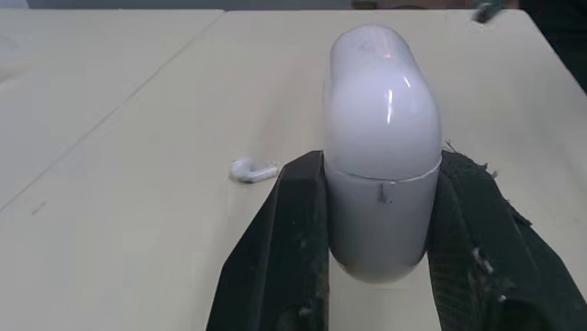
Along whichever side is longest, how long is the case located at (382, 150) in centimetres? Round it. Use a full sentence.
The span of the case located at (382, 150) along its longest direction is 5 cm.
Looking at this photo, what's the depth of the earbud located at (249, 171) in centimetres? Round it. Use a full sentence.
The earbud located at (249, 171) has a depth from the camera of 28 cm.
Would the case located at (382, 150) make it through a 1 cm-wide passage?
no
